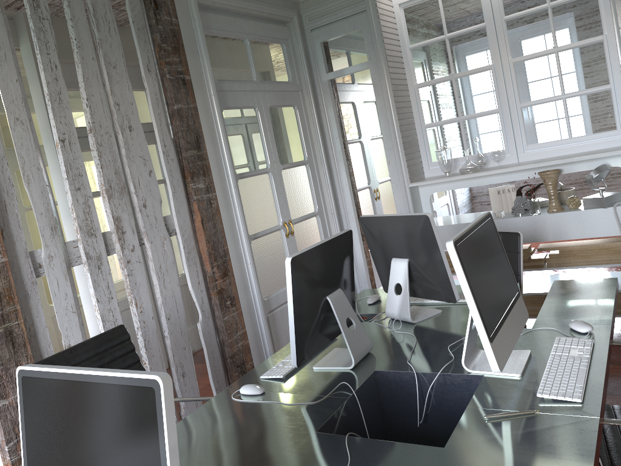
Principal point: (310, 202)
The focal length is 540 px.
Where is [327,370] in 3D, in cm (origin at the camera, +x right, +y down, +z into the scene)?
(6, 64, 207)

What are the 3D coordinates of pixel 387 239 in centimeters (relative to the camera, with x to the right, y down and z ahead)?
(36, 17, 250)

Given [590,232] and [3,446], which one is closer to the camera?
[3,446]

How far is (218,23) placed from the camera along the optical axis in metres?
3.50

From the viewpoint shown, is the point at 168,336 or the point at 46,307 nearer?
the point at 168,336

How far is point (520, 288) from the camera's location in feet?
9.60

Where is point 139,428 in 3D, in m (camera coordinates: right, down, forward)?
(-0.31, 0.41, 0.98)

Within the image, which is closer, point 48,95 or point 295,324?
point 295,324

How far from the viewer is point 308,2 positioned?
4.28m

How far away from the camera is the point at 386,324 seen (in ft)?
8.05

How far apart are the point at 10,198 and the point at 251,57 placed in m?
2.02

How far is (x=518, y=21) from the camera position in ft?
12.6

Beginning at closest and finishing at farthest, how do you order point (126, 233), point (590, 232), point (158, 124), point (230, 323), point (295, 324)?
point (295, 324) → point (126, 233) → point (158, 124) → point (230, 323) → point (590, 232)

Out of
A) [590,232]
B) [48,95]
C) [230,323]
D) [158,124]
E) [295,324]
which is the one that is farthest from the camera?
[590,232]

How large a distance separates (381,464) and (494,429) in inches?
12.6

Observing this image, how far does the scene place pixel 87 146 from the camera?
14.1 ft

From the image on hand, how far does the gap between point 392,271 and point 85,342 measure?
4.39 feet

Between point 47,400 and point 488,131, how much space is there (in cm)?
363

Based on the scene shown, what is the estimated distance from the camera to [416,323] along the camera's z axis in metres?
2.38

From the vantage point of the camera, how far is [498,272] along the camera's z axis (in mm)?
1856

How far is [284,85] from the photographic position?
4056 mm

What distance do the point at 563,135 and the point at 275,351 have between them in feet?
8.26

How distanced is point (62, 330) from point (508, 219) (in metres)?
2.89
